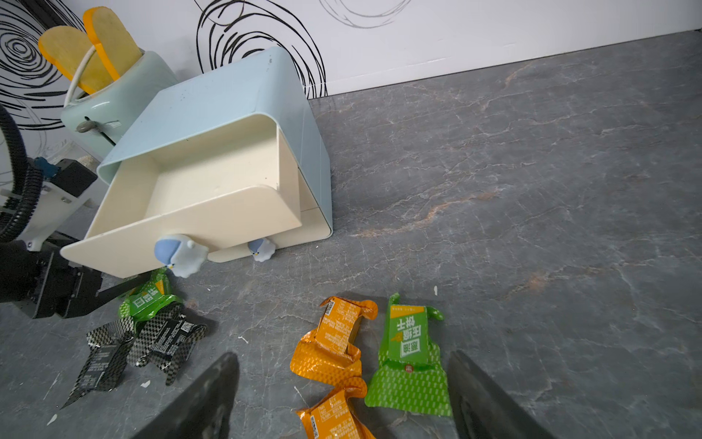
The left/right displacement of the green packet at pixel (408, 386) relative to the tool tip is 49 mm right.
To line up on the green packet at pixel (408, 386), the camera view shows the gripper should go down.
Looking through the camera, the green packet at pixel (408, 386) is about 190 mm away.
